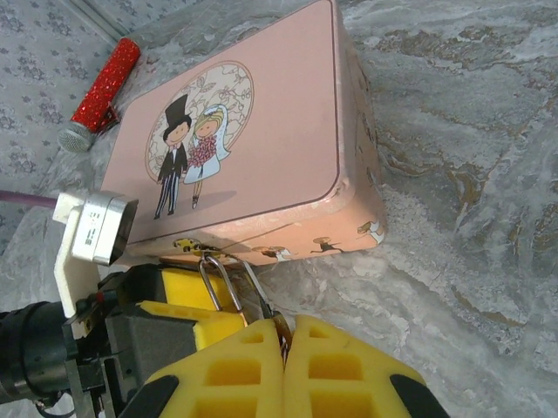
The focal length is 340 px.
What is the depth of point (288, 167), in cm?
19.0
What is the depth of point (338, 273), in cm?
25.1
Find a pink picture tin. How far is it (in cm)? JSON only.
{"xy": [247, 157], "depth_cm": 21.3}
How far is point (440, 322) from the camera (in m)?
0.20
